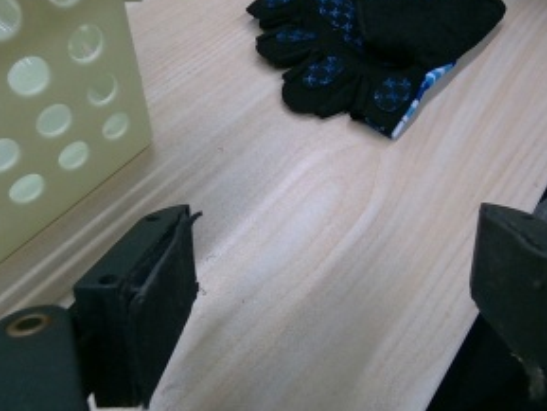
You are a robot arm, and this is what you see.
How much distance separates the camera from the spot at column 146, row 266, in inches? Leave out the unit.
3
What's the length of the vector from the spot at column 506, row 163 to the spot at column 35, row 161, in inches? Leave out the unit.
6
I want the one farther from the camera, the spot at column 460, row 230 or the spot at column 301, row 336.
spot at column 460, row 230
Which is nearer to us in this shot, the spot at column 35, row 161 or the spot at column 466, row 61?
spot at column 35, row 161
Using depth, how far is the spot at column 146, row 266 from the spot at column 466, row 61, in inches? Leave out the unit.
7
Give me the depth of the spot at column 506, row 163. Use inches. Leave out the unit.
6
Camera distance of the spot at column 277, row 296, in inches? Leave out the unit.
5
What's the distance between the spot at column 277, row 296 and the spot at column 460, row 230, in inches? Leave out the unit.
3
